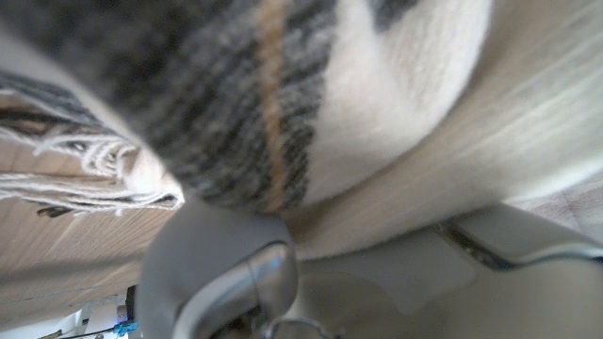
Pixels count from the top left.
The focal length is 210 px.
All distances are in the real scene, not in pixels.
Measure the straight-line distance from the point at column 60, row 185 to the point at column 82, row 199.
about 20 millimeters
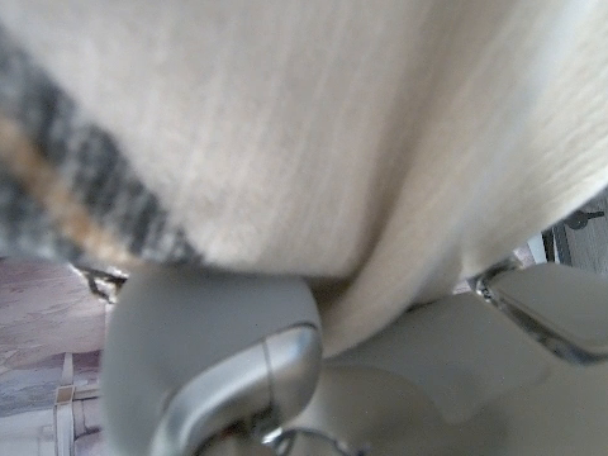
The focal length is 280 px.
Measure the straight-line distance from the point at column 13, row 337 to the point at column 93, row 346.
about 136 millimeters
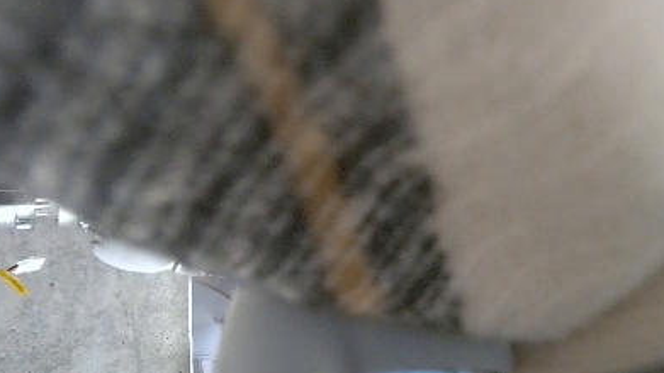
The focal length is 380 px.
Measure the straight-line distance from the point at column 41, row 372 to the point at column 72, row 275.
about 172 millimeters
